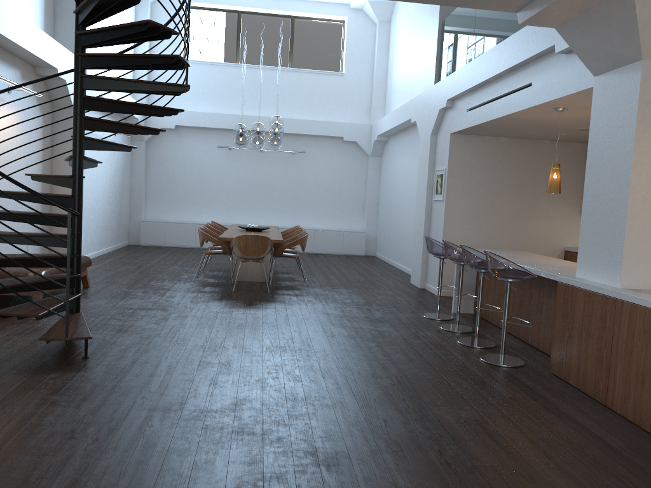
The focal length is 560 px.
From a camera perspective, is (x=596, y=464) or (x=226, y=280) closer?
(x=596, y=464)

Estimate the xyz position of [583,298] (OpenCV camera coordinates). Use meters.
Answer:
(2.05, 0.44, 4.48)

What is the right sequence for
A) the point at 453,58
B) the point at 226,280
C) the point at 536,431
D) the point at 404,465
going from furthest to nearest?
the point at 226,280 > the point at 453,58 > the point at 536,431 > the point at 404,465

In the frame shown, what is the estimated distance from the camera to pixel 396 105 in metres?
13.1

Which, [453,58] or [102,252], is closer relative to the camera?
[453,58]

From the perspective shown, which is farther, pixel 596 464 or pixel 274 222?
pixel 274 222

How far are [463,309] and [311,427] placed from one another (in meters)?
4.42

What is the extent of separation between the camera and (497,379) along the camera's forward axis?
4.66 meters

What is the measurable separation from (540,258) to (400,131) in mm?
6689

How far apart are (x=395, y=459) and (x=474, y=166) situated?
635 centimetres

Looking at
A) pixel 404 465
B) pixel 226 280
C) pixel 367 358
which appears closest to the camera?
pixel 404 465

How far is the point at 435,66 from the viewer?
917 cm

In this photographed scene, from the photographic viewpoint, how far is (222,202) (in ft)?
47.1

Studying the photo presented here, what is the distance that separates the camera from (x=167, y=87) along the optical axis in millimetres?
5400

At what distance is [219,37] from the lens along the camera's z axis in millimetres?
14350

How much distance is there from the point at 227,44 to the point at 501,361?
467 inches

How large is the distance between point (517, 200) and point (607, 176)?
441cm

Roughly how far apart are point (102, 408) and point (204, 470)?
108cm

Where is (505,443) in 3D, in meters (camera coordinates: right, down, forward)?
(1.09, 1.20, 3.39)

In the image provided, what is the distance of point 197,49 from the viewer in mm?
14316

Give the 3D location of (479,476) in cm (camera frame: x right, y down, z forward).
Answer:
(80, 122, 295)

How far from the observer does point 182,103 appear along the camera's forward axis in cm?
1405

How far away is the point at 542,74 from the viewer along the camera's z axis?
5781mm
